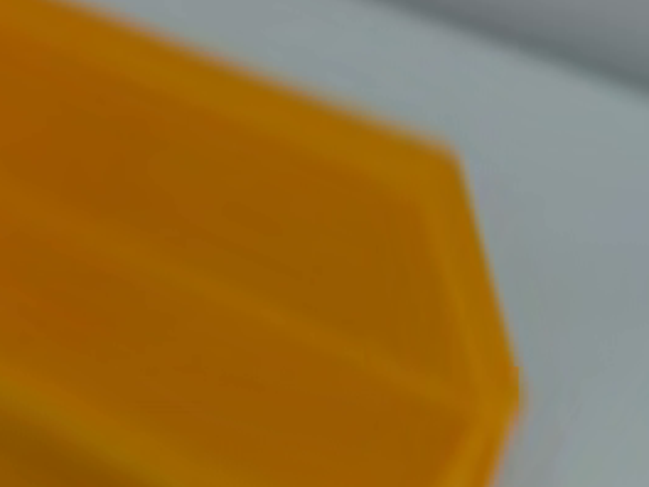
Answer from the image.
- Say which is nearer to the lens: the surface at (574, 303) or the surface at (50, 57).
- The surface at (50, 57)
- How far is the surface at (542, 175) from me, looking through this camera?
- 64 cm
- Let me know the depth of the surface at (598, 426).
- 51 cm
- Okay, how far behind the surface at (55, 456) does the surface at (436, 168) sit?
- 11 cm
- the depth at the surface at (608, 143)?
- 67 cm
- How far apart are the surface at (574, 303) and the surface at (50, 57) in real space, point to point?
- 24 cm
